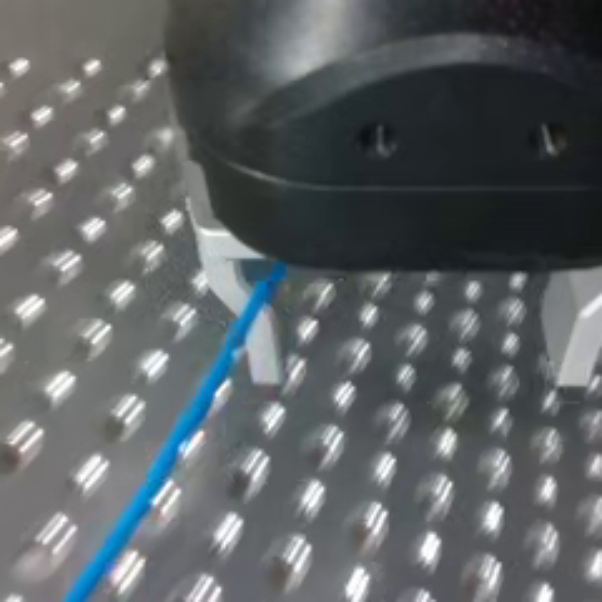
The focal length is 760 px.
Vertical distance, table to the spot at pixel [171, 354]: 0 centimetres
